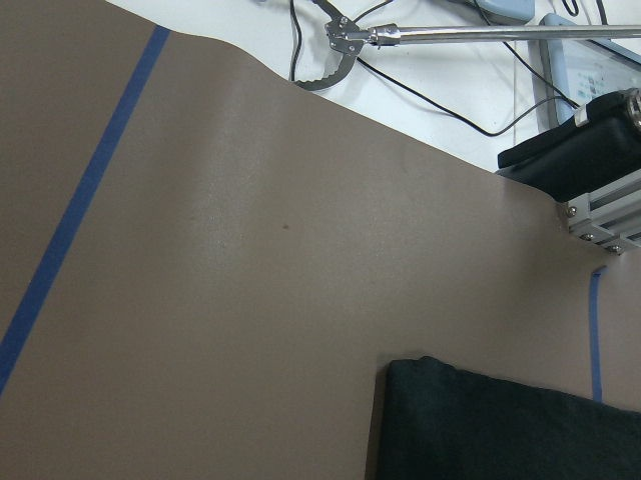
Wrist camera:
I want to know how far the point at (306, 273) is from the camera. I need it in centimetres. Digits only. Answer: 30.6
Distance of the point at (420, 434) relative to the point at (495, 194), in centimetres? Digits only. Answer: 21.0
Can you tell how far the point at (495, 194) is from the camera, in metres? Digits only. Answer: 0.396
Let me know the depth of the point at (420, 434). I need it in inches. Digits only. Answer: 11.5
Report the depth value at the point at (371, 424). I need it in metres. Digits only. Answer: 0.290
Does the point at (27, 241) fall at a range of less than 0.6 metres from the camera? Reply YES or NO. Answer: YES
